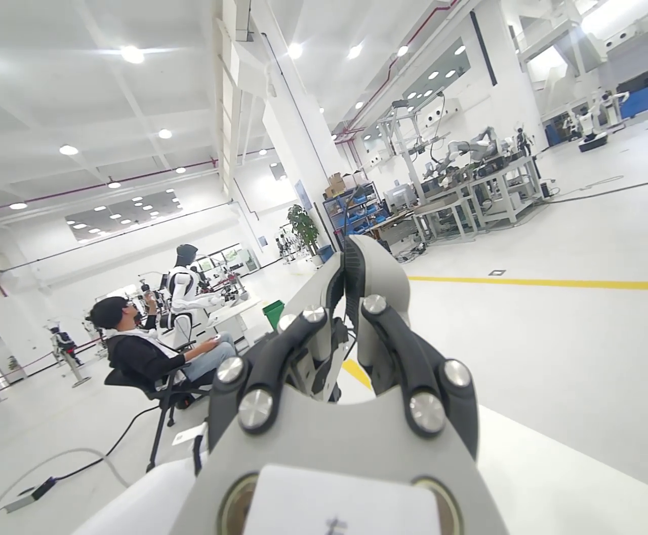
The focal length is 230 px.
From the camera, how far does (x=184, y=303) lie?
2354 millimetres

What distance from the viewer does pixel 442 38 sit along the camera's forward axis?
213.23 inches

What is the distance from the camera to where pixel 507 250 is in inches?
102.73

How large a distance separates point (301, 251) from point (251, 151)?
3.100m

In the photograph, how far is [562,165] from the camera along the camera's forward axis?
4.643m

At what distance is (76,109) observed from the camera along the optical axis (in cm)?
375.0

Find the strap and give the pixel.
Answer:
[349, 209]

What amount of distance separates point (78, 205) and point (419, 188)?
721.9 centimetres

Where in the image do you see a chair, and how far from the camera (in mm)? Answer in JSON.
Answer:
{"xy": [129, 381], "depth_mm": 1564}

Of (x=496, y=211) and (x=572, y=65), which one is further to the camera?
(x=572, y=65)

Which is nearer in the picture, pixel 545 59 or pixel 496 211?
pixel 496 211

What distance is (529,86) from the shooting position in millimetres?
4906

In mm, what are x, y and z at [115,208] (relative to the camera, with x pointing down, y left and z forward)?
(-998, 5427, 5386)

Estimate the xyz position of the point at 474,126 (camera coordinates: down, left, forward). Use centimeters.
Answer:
(-307.1, -324.2, 558.7)

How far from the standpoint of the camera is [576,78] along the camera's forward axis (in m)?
4.749

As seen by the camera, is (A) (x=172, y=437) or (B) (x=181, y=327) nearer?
(A) (x=172, y=437)

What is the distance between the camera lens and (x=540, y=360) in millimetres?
1235

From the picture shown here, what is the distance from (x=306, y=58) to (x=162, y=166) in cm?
432.8

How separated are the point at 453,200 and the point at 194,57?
17.094ft
